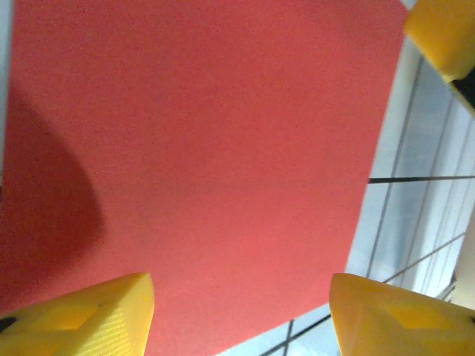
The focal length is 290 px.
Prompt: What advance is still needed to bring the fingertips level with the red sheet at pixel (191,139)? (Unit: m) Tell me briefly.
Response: Estimated 0.027m.

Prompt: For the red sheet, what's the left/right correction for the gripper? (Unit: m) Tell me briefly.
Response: Maybe 0.017m to the left.

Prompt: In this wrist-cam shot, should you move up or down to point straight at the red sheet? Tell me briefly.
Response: It's up.

